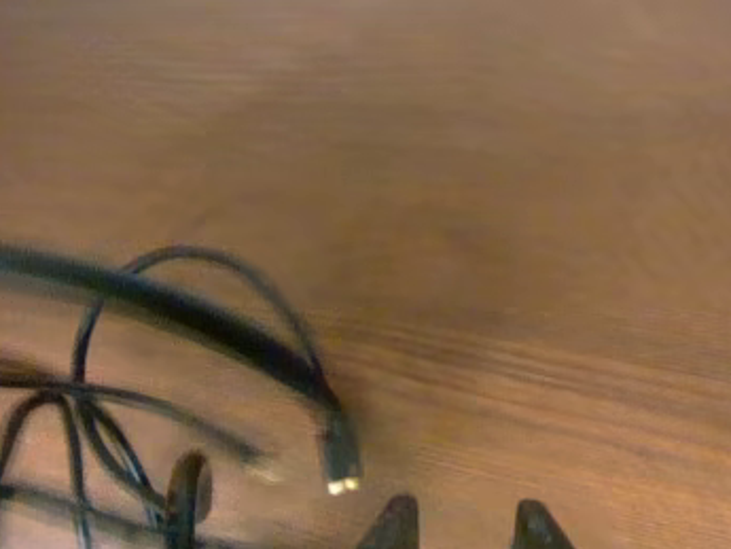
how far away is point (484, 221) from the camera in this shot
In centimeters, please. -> 34.6cm
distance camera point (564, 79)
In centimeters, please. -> 36.2cm
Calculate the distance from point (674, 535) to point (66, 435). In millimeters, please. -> 318mm
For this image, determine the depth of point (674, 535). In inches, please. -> 9.9in
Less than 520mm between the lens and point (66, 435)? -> yep
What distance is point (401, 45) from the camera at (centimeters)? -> 42.4cm
